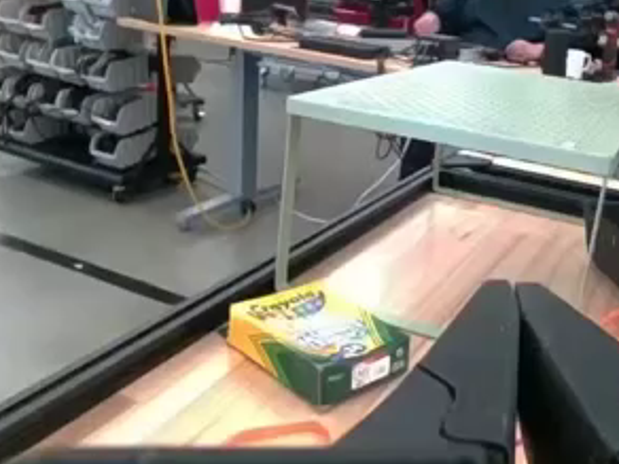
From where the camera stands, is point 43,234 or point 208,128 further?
point 208,128

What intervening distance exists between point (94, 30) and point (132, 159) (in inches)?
21.03

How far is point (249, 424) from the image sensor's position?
0.40 metres

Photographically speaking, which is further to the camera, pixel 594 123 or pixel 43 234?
pixel 43 234

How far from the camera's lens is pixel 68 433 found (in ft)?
1.29

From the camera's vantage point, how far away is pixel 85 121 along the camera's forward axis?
3021mm

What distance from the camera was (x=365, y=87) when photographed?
551 millimetres

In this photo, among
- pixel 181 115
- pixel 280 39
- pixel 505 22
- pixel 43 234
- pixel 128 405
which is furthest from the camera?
pixel 181 115

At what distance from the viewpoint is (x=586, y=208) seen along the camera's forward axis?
0.72 meters

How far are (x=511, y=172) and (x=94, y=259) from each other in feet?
6.54

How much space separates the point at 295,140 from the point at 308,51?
175.6cm

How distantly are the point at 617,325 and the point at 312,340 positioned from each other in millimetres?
246

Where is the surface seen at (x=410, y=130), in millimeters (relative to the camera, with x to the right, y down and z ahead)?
(67, -67, 448)

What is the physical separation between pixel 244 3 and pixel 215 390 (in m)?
2.80

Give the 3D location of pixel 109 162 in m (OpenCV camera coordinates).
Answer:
(-0.796, -0.292, 3.024)

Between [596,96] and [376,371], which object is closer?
[376,371]

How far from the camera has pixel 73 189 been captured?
3.19m

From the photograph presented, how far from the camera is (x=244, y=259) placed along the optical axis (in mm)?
2583

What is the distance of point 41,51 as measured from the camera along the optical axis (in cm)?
307.7

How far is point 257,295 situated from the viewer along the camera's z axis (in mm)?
532

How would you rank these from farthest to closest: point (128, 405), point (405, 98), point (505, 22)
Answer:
point (505, 22) → point (405, 98) → point (128, 405)

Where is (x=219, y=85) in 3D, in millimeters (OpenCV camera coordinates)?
(-456, -776, 3764)

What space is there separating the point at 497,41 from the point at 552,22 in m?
0.19
